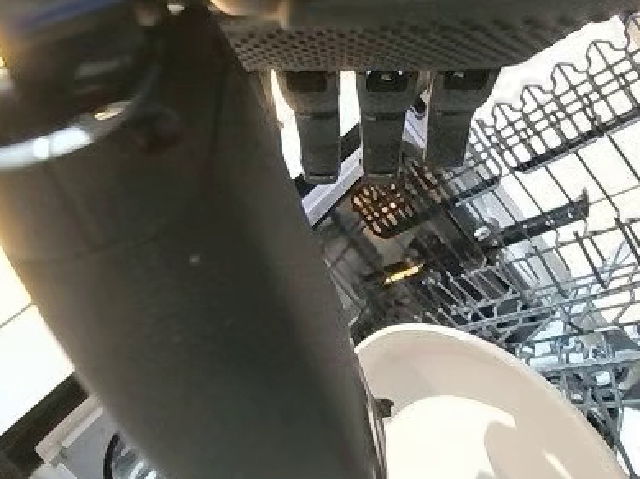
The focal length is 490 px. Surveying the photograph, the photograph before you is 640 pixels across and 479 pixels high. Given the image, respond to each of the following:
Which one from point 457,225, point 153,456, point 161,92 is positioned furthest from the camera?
point 457,225

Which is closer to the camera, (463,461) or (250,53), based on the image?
(250,53)

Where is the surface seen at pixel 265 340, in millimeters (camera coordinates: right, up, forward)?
(-7, -13, 63)

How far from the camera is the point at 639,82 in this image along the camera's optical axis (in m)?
0.479

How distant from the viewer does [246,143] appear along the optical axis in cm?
5.8

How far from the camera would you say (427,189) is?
0.620 m

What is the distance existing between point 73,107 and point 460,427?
0.286 meters

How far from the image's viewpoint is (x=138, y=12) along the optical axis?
4.7 cm

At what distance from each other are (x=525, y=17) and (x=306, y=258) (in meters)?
0.043

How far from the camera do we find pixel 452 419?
0.286 metres

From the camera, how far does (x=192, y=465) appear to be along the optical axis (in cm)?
7.0

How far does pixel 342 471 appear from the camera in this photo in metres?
0.079

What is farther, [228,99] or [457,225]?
[457,225]

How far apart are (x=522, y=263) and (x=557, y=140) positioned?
0.150 meters

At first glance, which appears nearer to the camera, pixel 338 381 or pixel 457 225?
pixel 338 381

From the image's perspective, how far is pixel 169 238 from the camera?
0.054 metres

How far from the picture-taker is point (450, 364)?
0.269 meters

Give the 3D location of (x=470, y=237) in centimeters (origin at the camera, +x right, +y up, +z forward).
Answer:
(18.7, 0.3, 62.0)

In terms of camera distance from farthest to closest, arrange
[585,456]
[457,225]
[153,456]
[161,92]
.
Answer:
[457,225], [585,456], [153,456], [161,92]

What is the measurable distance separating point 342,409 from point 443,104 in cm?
10.1

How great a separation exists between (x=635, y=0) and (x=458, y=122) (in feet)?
0.320

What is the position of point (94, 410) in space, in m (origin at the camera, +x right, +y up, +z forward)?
(-0.150, -0.114, 0.329)

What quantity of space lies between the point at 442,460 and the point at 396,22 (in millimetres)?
287
